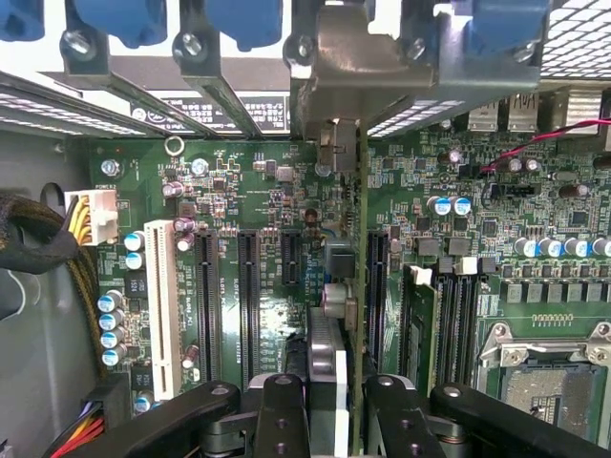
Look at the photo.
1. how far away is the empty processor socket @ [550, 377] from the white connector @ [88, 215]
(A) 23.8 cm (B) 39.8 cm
A
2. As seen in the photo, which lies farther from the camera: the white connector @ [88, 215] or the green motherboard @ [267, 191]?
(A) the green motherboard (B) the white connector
A
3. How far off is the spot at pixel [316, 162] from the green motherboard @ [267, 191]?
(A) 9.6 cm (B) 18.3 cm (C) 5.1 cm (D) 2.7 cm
D
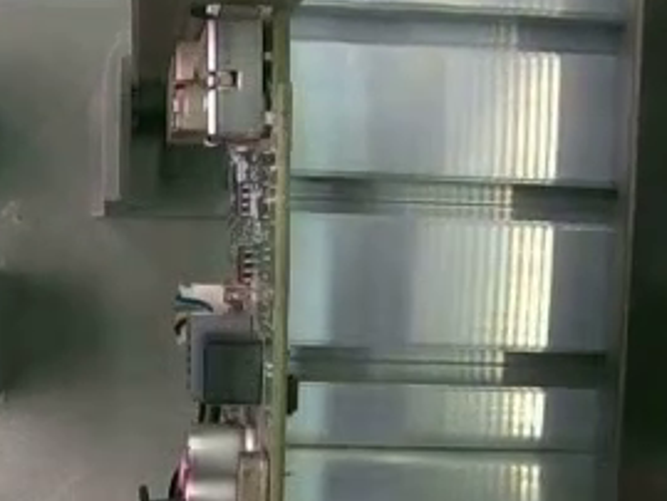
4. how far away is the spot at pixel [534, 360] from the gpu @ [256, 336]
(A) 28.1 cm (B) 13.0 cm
B
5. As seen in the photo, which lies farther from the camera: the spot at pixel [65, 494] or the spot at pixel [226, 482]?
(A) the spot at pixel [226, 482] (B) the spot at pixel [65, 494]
B
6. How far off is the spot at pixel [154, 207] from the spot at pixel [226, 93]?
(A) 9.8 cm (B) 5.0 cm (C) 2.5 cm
A
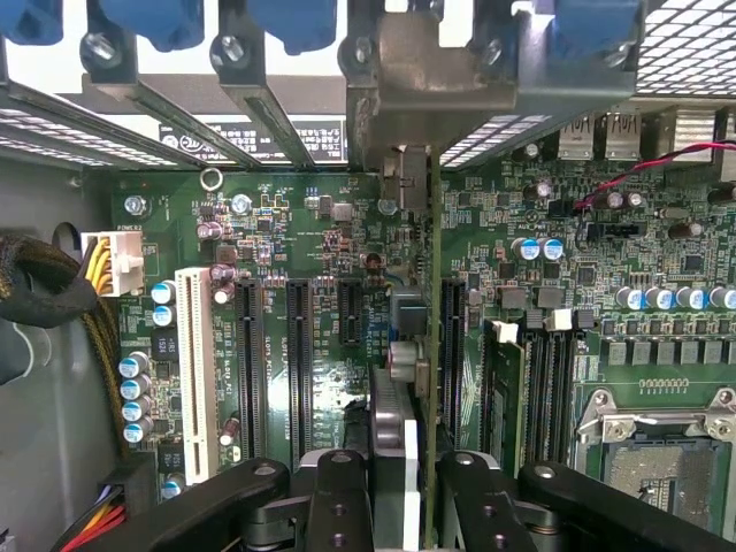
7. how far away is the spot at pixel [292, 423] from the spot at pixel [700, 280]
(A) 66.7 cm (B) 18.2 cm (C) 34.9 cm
B
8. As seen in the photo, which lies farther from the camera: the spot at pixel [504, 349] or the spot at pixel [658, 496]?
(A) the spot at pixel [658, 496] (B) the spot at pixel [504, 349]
A
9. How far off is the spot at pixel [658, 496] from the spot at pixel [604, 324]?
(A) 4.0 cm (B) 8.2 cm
B
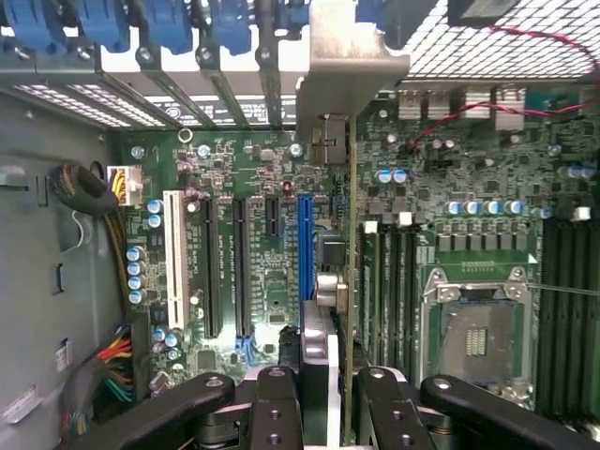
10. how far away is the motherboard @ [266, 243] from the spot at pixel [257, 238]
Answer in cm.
0.7 cm.
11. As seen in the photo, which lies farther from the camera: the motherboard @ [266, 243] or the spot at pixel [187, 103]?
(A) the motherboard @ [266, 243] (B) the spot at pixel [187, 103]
A
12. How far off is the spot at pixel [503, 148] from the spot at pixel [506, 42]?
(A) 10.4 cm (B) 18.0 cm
A
